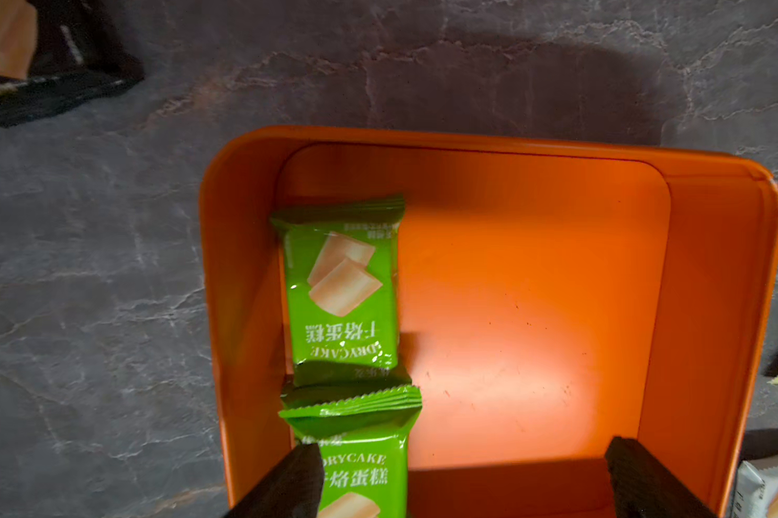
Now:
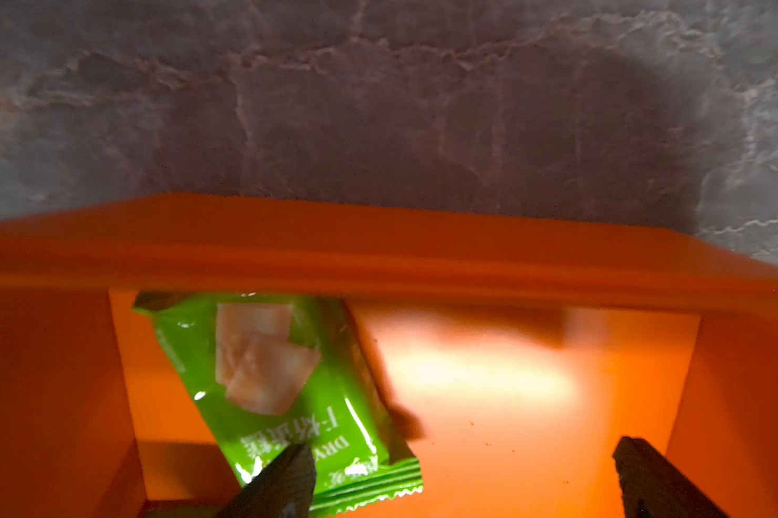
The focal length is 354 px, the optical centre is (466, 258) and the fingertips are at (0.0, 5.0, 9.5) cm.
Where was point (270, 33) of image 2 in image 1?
[389, 39]
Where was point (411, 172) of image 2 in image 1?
[474, 126]
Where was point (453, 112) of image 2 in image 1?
[501, 86]
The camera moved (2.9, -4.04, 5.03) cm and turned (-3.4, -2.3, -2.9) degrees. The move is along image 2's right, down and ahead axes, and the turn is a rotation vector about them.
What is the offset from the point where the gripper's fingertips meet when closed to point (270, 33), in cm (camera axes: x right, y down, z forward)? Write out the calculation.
Match in image 1: (389, 39)
Lens distortion: small
With the camera's turn undone = (389, 39) rotated by (3.4, 2.3, 2.9) degrees = (413, 7)
Shift in x = 413 − 270 = 143 px
Pixels from centre = 413 − 466 = -53 px
Depth = (focal length × move right − pixels from centre × move ahead) ÷ shift = (354 × 2.9 − (-53) × 5.03) ÷ 143 = (1026.6 − (-266.59)) ÷ 143 = 1293.19 ÷ 143 = 9.0 cm
Right of the camera ≈ -5.0 cm
Down from the camera ≈ -5.3 cm
Offset = (right, down, depth) − fingertips = (-5.0, -5.3, 9.0) − (0.0, 5.0, 9.5) = (-5.0, -10.3, -0.5) cm
If I closed now, would that point be between the fingertips? no
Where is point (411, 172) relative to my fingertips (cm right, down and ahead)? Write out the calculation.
Match in image 1: (474, 126)
Lens distortion: small
With the camera's turn undone = (474, 126) rotated by (3.4, 2.3, 2.9) degrees = (496, 102)
Shift in x = 496 − 411 = 85 px
Pixels from centre = 496 − 466 = 30 px
Depth = (focal length × move right − pixels from centre × move ahead) ÷ shift = (354 × 2.9 − 30 × 5.03) ÷ 85 = (1026.6 − 150.9) ÷ 85 = 875.7 ÷ 85 = 10.3 cm
Right of the camera ≈ -1.6 cm
Down from the camera ≈ -2.3 cm
Offset = (right, down, depth) − fingertips = (-1.6, -2.3, 10.3) − (0.0, 5.0, 9.5) = (-1.6, -7.3, 0.8) cm
If I closed now, would that point be between the fingertips? no
